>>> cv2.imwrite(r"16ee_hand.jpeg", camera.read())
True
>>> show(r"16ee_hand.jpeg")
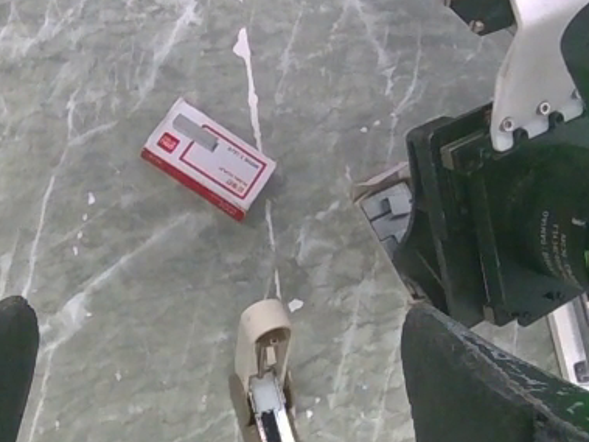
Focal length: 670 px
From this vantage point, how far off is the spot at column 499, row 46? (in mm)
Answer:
480 mm
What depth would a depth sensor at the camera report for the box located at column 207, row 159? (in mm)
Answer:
376 mm
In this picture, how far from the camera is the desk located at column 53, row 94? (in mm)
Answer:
377 mm
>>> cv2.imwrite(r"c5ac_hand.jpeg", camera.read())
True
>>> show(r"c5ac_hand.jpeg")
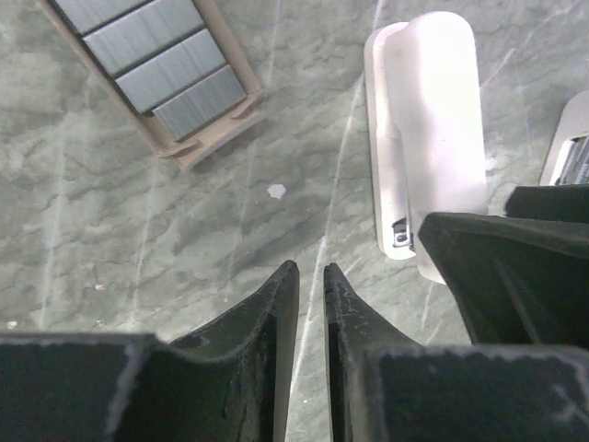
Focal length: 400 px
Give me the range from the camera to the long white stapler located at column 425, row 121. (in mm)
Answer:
141 mm
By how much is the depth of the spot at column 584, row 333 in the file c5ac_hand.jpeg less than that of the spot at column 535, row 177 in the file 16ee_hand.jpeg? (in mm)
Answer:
191 mm
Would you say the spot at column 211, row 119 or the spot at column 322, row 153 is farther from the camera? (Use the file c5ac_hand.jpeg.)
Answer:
The spot at column 322, row 153
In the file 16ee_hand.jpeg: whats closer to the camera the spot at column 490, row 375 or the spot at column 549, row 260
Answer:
The spot at column 490, row 375
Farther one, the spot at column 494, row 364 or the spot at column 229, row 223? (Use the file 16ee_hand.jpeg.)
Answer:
The spot at column 229, row 223
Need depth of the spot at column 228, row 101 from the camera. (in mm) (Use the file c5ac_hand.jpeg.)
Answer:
144 mm
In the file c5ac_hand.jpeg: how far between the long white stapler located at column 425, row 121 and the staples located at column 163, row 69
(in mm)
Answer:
92 mm
